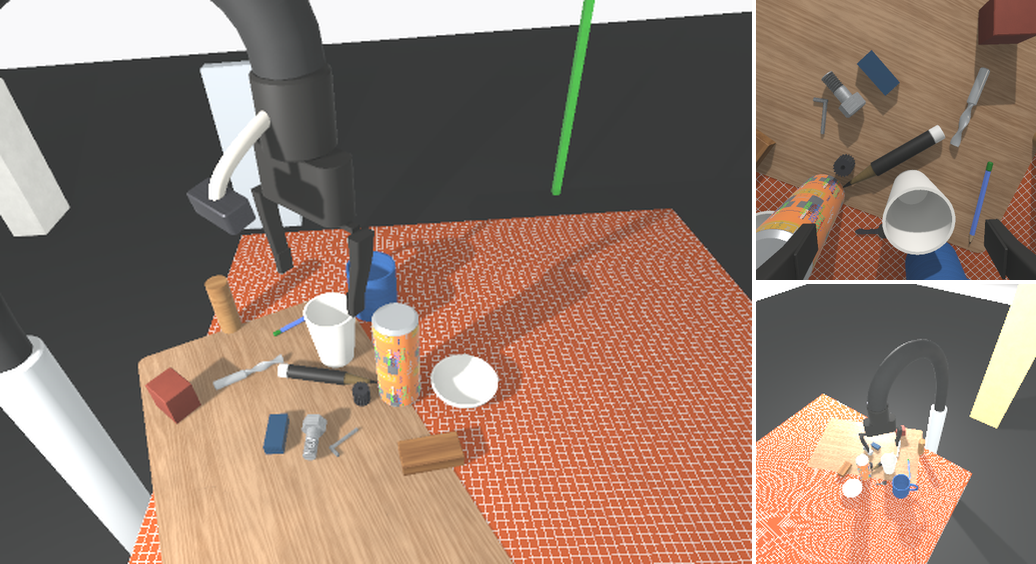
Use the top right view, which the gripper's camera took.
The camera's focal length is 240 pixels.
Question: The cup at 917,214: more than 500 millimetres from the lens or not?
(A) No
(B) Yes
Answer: (A)

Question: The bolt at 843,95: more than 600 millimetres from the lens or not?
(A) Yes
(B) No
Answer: (B)

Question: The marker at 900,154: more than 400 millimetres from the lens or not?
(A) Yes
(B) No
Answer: (B)

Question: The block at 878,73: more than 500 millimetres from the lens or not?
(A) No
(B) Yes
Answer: (A)

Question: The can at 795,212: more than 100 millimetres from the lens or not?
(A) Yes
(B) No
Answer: (A)

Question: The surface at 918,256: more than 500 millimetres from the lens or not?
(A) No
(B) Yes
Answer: (A)

